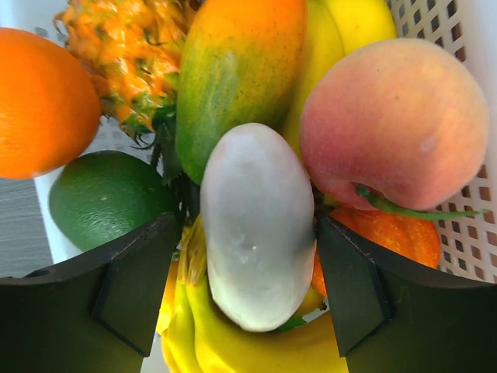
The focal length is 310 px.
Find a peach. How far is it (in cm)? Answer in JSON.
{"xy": [388, 116], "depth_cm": 10.5}
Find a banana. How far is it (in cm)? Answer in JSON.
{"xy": [256, 350], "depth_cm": 16.7}
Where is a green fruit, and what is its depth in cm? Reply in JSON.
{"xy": [105, 198], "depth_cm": 16.5}
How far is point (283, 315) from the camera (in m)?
0.15
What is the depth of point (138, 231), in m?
0.12
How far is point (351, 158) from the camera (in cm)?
11.9
